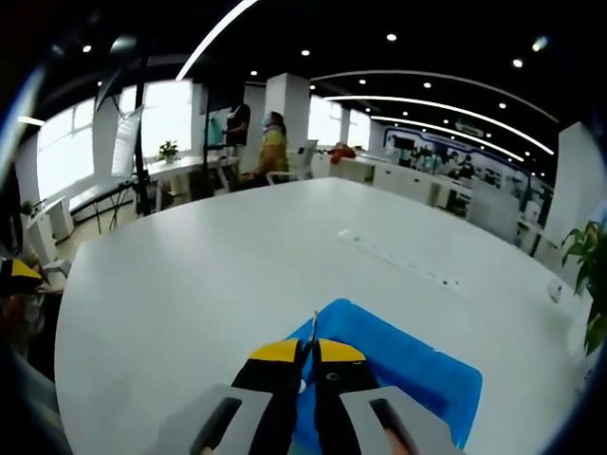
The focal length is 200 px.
Query: How far into the scene is point (353, 164), counting from the camera?
Result: 9.8 ft.
Query: Where along the depth axis is point (292, 295), counting from the camera?
Result: 0.8 ft.
Query: What's the spatial distance between point (292, 295) and point (198, 219)?
Result: 1.1 ft.
Query: Check whether the distance from the camera to point (397, 146) exceeds 6.1 ft.
Result: Yep.
Query: Could you work out the distance between point (397, 146) and point (353, 164)?
Result: 8.2 ft.
